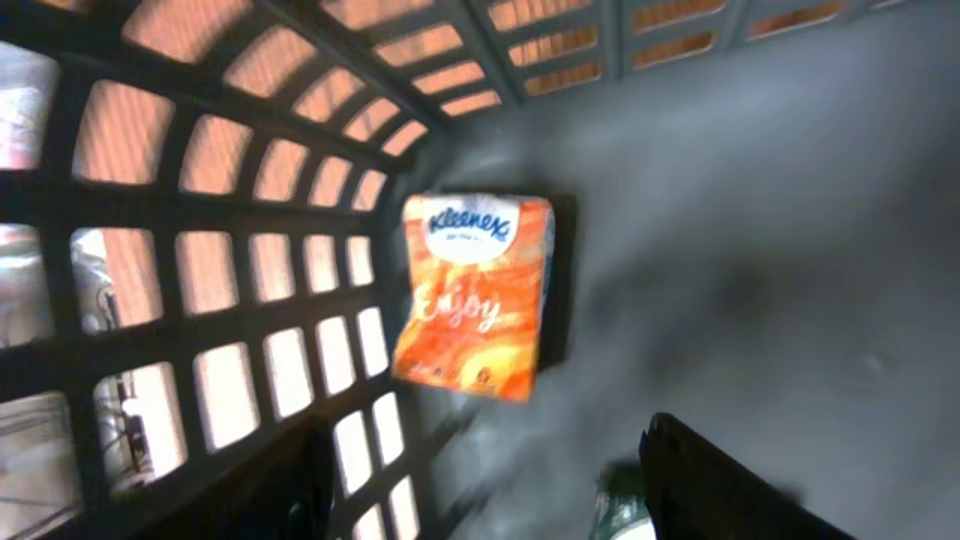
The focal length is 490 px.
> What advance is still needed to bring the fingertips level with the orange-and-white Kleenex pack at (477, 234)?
Approximately 8.8 centimeters.
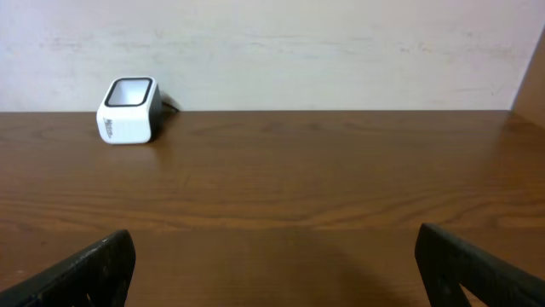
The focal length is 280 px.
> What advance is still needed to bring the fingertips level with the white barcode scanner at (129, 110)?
Approximately 37.3 centimeters.
